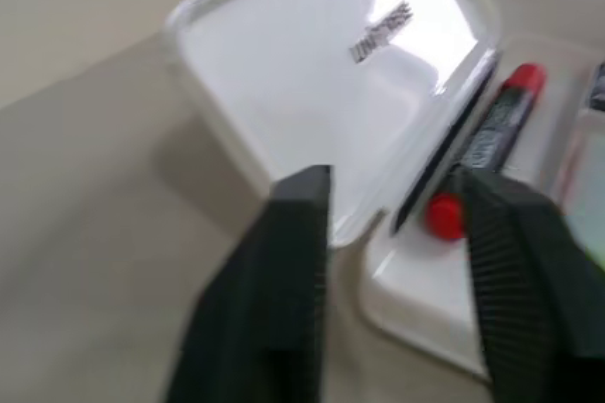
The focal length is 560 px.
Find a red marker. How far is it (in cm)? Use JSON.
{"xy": [490, 147], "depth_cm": 20.7}
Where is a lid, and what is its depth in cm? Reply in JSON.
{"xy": [339, 55], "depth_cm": 19.2}
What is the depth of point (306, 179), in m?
0.090
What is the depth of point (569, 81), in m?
0.272
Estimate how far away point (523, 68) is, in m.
0.262
